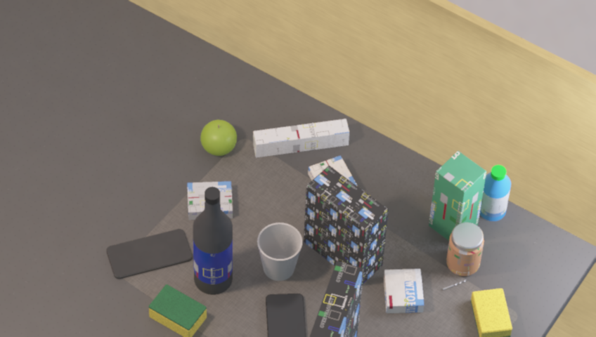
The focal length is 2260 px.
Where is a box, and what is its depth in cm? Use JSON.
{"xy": [344, 222], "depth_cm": 434.0}
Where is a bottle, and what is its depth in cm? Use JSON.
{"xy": [495, 194], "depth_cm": 448.1}
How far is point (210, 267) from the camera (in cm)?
436.0
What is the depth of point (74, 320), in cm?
440.3
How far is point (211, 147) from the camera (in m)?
4.59
